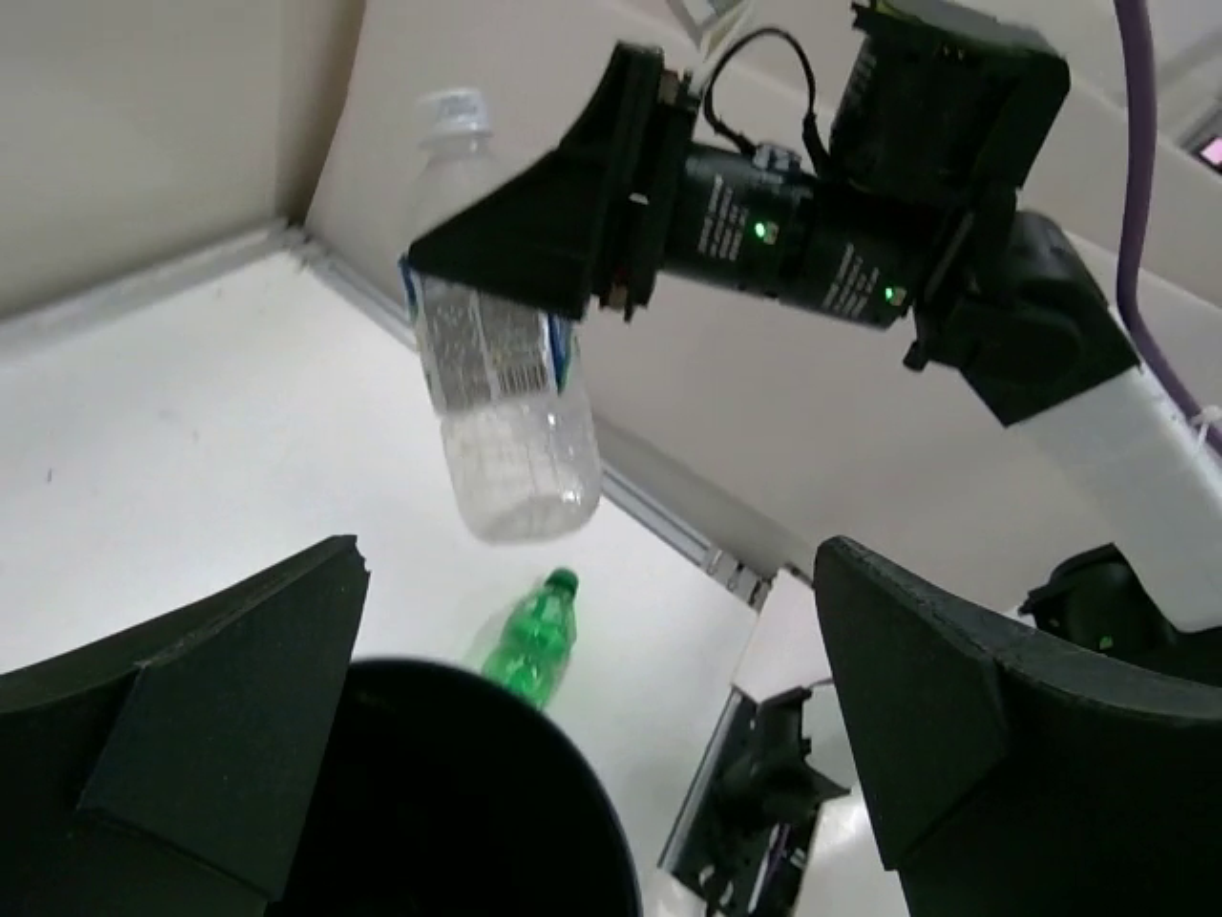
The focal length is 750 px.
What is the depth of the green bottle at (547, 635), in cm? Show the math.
Real size ≈ 5.9 cm
Edges: (511, 616), (570, 647)
Size in pixels = √((570 − 511)² + (647 − 616)²) = 67 px
Distance from the camera = focal length × real size ÷ size in pixels = 750 × 5.9 ÷ 67 = 66.0 cm
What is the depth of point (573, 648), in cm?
70.9
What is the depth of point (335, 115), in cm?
88.1
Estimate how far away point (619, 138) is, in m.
0.267
